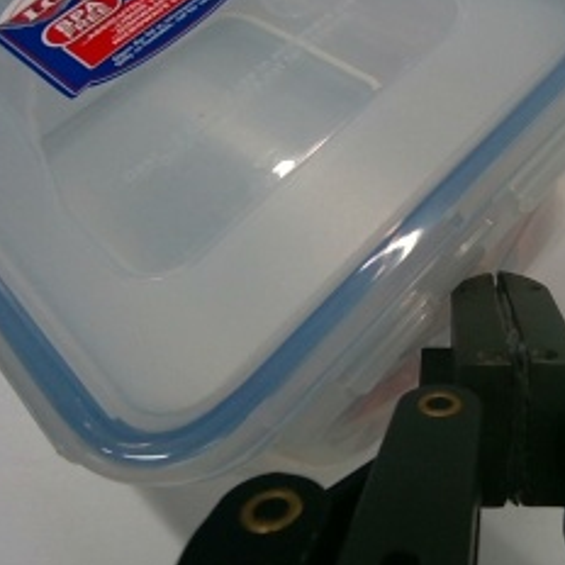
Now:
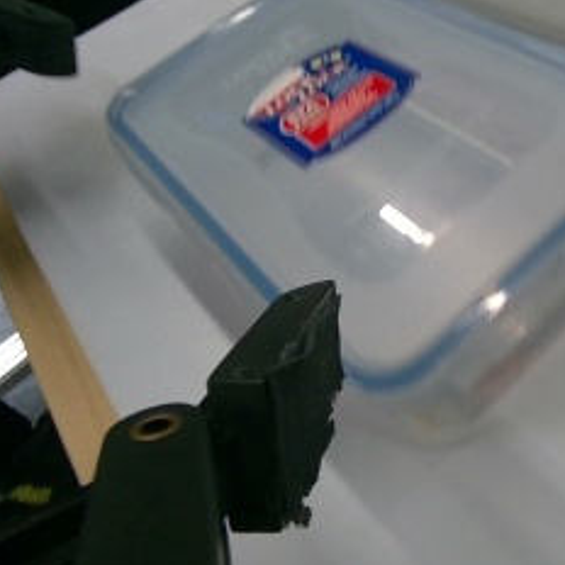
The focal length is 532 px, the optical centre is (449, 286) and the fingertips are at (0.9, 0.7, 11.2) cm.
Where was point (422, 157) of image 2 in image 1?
[251, 76]
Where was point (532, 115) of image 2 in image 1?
[417, 11]
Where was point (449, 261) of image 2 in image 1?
[290, 223]
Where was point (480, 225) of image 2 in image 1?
[339, 170]
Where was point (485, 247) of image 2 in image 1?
[347, 203]
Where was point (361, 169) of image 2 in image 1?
[158, 93]
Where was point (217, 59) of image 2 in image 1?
out of view
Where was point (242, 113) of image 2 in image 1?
out of view
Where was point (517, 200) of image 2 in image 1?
[396, 132]
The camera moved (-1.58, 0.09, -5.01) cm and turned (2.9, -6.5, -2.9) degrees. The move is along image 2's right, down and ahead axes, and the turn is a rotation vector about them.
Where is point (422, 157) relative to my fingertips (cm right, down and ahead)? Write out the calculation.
Same point in image 1: (251, 76)
Lens distortion: small
Without the rotation = (251, 76) rotated by (-2.9, 6.5, 2.9) degrees = (330, 105)
Shift in x = 330 - 422 = -92 px
Pixels from centre = 330 - 449 = -119 px
Depth = (focal length · move right - pixels from centre · move ahead) / shift = (532 · (-1.58) - (-119) · (-5.01)) / (-92) = (-840.56 - 596.19) / (-92) = -1436.75 / (-92) = 15.6 cm
Right of the camera = (x - centre x) · depth / focal length = (422 - 449) · 15.6 / 532 = -0.8 cm
Down from the camera = (y - centre y) · depth / focal length = (157 - 286) · 15.6 / 532 = -3.8 cm
From the fingertips = (right, down, depth) - fingertips = (-0.8, -3.8, 15.6) - (0.9, 0.7, 11.2) = (-1.7, -4.5, 4.4) cm
Between the fingers? no
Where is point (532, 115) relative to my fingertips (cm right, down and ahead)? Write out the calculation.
Same point in image 1: (417, 11)
Lens distortion: small
Without the rotation = (417, 11) rotated by (-2.9, 6.5, 2.9) degrees = (490, 44)
Shift in y = 44 - 115 = -71 px
Pixels from centre = 44 - 286 = -242 px
Depth = (focal length · move down - pixels from centre · move ahead) / shift = (532 · 0.09 - (-242) · (-5.01)) / (-71) = (47.88 - 1212.42) / (-71) = -1164.54 / (-71) = 16.4 cm
Right of the camera = (x - centre x) · depth / focal length = (532 - 449) · 16.4 / 532 = 2.6 cm
Down from the camera = (y - centre y) · depth / focal length = (115 - 286) · 16.4 / 532 = -5.3 cm
From the fingertips = (right, down, depth) - fingertips = (2.6, -5.3, 16.4) - (0.9, 0.7, 11.2) = (1.7, -6.0, 5.2) cm
Between the fingers? no
